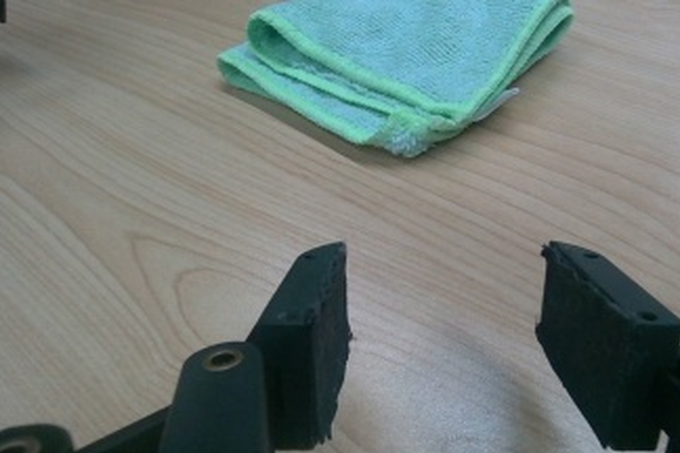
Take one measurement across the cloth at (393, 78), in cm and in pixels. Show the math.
Actual size ≈ 13.5 cm
Edges: (225, 78), (515, 78)
Apparent size = 515 − 225 = 290 px
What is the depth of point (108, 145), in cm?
19.7
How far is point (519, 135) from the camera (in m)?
0.188
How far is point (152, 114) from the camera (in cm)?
21.2
